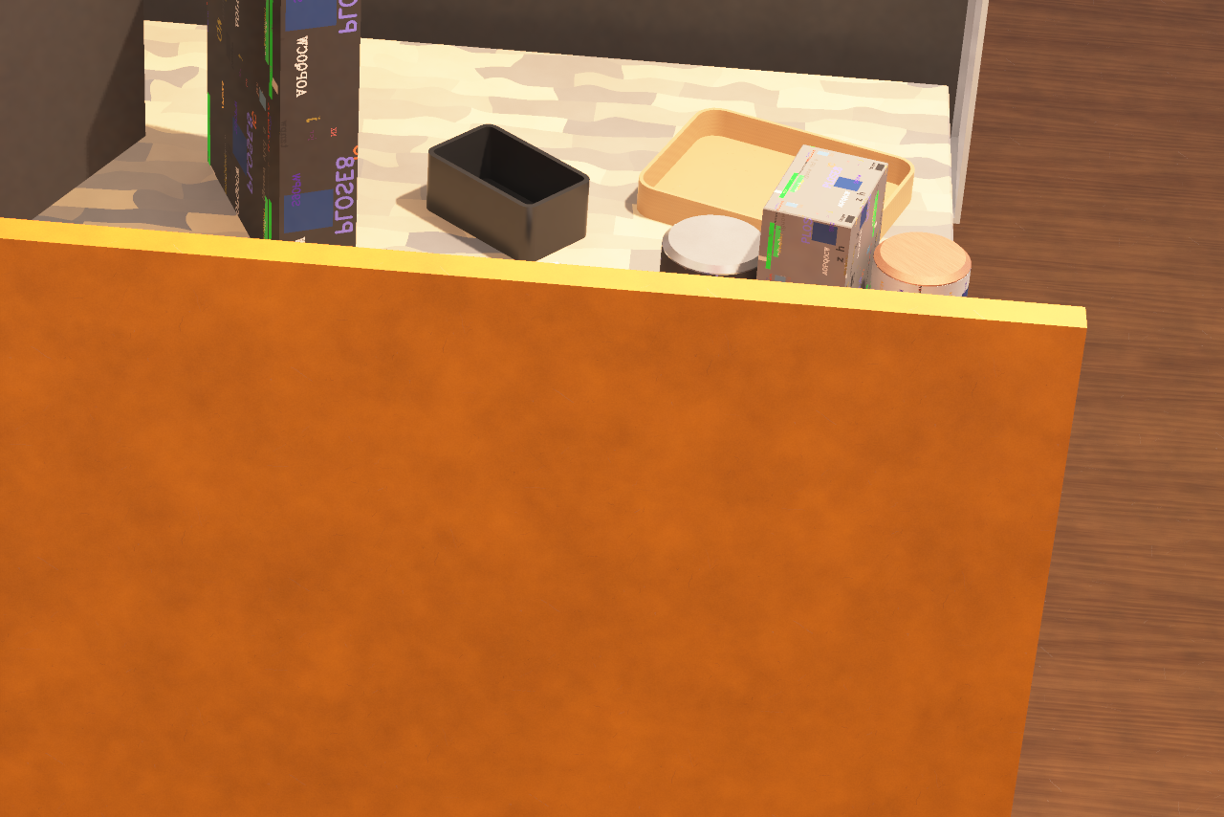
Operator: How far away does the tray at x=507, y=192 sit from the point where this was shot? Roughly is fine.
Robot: ~2.7 m
